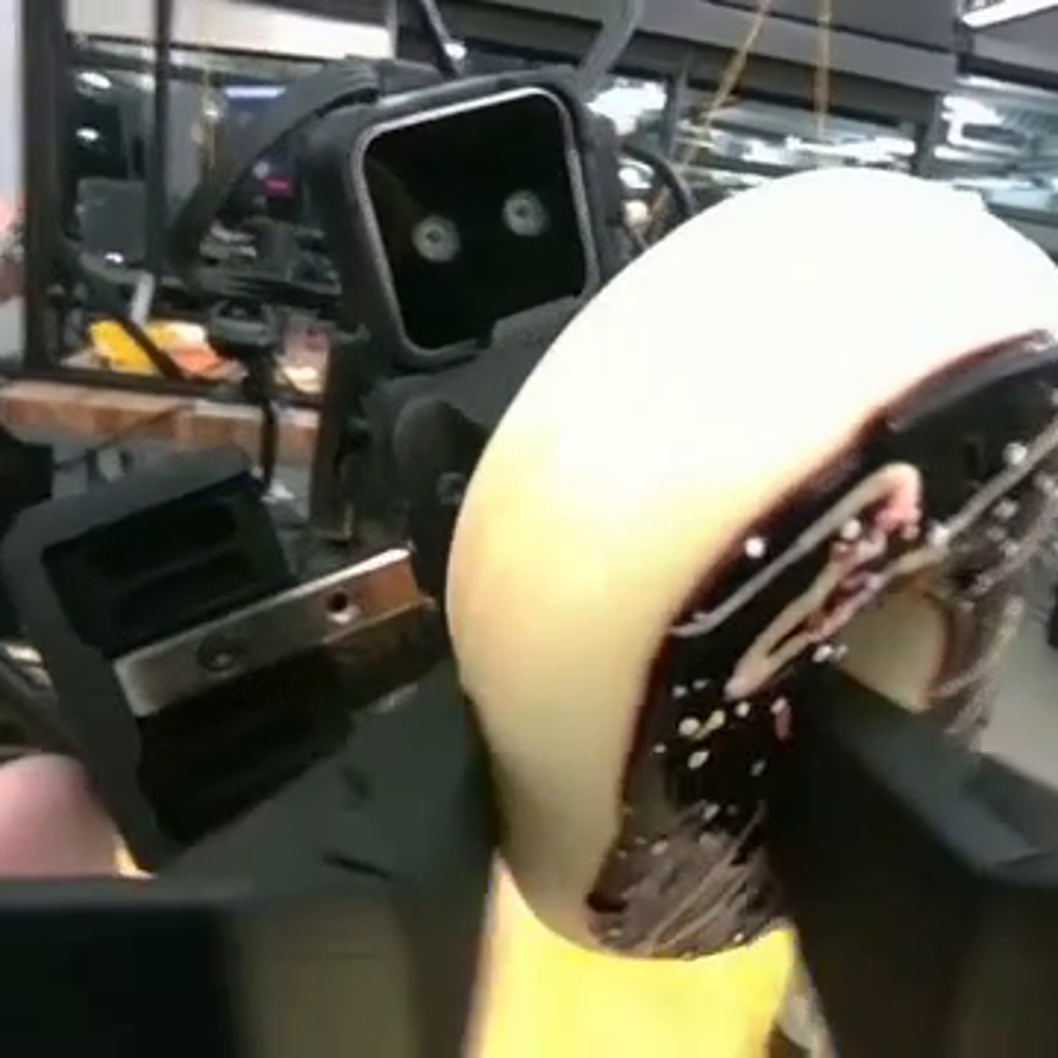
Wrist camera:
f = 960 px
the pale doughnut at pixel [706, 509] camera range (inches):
3
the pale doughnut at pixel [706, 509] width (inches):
3
